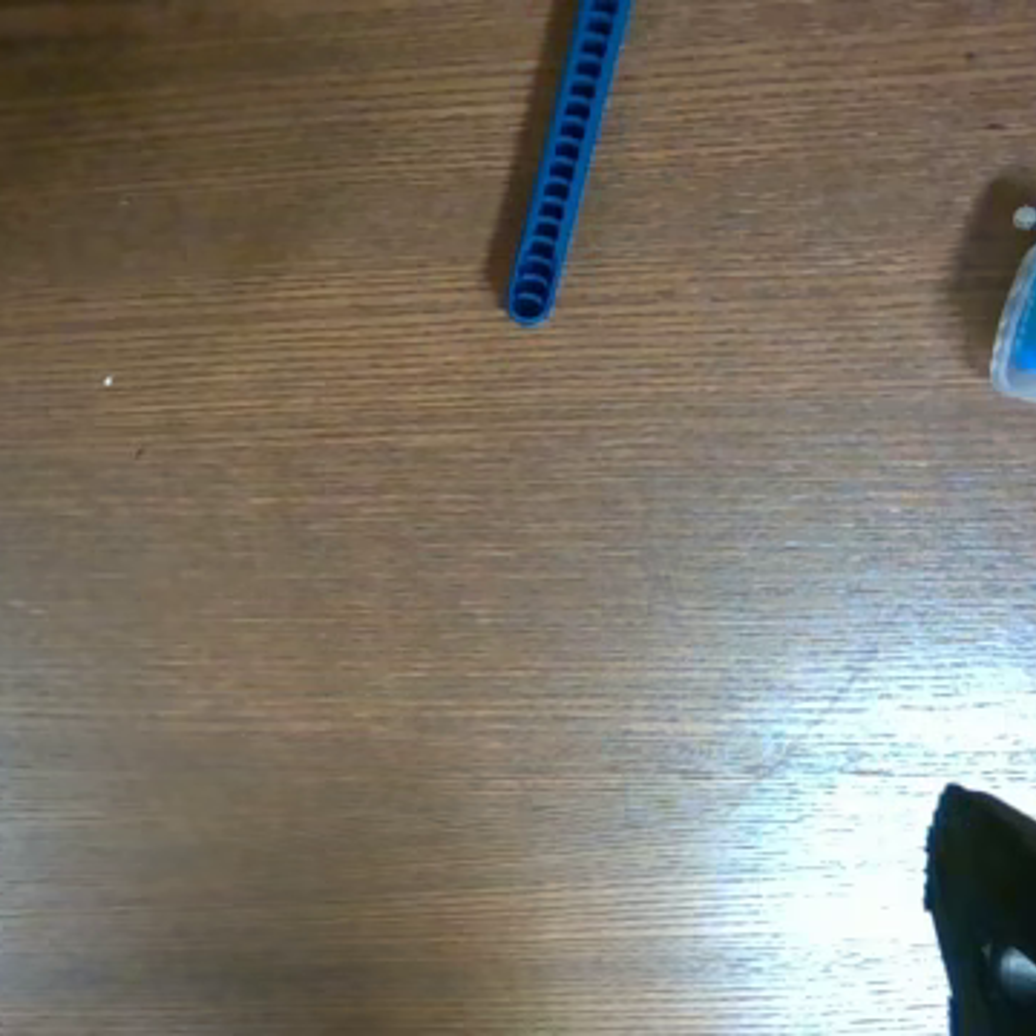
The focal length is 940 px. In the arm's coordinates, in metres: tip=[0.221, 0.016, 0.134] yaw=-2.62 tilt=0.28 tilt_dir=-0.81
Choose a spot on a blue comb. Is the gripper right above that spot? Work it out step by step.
Blue comb: pixel (585, 82)
Going straight down, the gripper lands at: (450, 561)
Error right in the image ≈ 0.030 m
Error up in the image ≈ 0.113 m
Image right, in the arm's axes = (cos(yaw), sin(yaw)) = (cos(-2.62), sin(-2.62)) = (-0.867, -0.498)
Image up, in the arm's axes = (-sin(yaw), cos(yaw)) = (0.498, -0.867)
Move = error right · image right + error up · image up = 0.030 · (-0.867, -0.498) + 0.113 · (0.498, -0.867) = (0.030, -0.113) m
Target = tip + move = (0.221, 0.016) + (0.030, -0.113) = (0.251, -0.097) m
Length of the move = √(0.030² + (-0.113)²) = 0.117 m
Lined up (within 0.02 m)? 0.117 ≥ 0.02, so no
